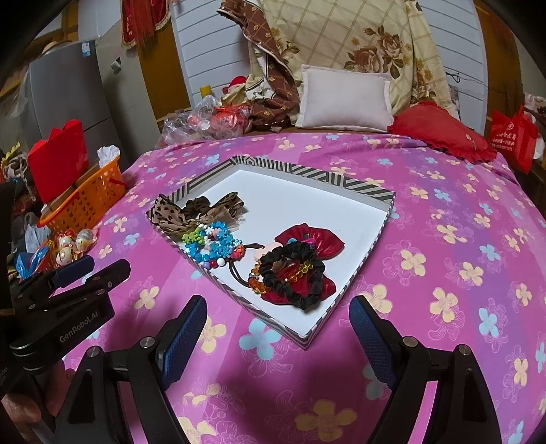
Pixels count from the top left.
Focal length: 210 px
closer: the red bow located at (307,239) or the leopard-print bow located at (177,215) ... the red bow
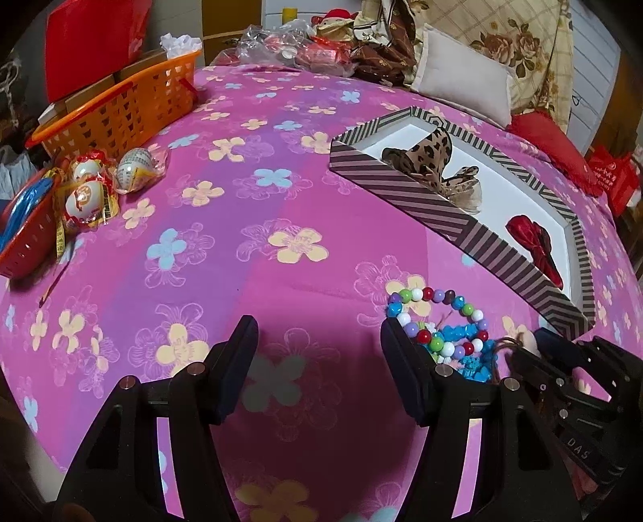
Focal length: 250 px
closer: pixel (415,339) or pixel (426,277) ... pixel (415,339)
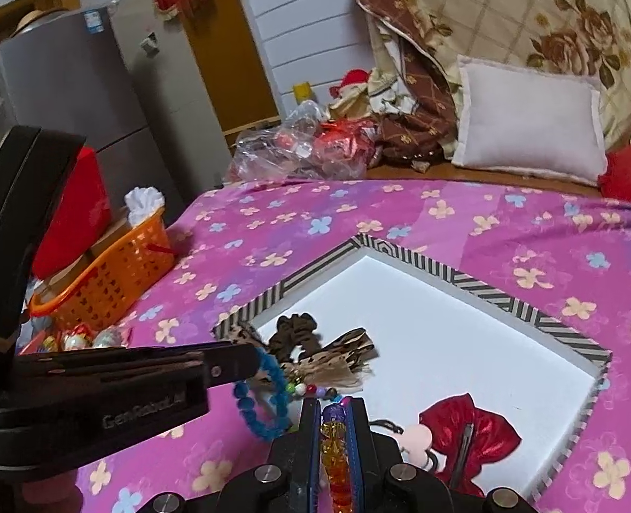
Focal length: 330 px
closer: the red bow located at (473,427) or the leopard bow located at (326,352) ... the red bow
